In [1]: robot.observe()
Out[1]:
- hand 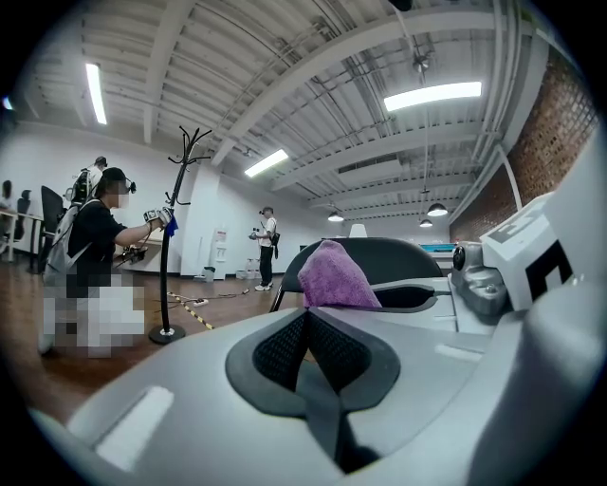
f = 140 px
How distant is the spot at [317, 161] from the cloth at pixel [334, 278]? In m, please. 3.62 metres
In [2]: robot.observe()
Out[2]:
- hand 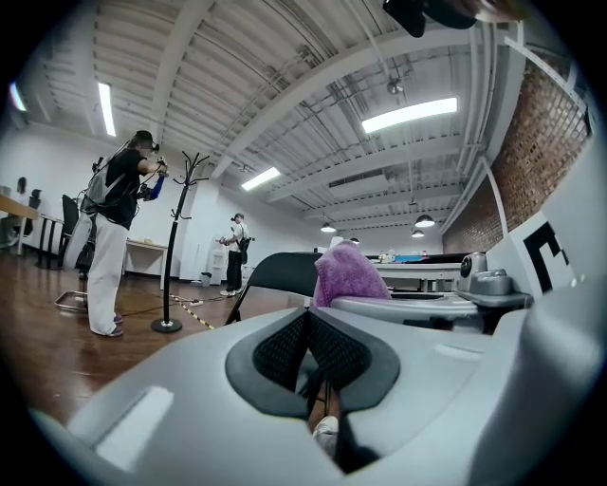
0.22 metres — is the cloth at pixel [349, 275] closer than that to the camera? yes
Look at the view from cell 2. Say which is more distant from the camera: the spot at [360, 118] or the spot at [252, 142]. the spot at [252, 142]
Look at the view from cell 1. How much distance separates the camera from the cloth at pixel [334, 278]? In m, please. 0.12 metres
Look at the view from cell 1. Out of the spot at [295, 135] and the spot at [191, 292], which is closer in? the spot at [191, 292]
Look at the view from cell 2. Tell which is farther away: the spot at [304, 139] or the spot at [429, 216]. the spot at [429, 216]
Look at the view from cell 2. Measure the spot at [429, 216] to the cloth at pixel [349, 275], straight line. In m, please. 4.41 metres
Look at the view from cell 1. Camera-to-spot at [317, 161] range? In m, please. 3.19 metres
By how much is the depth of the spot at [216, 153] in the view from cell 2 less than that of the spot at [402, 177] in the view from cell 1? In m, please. 0.74 metres
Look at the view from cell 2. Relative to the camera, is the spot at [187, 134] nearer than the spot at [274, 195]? yes
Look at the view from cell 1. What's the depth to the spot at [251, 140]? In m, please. 2.54 metres
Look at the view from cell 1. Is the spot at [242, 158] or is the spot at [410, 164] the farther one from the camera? the spot at [242, 158]
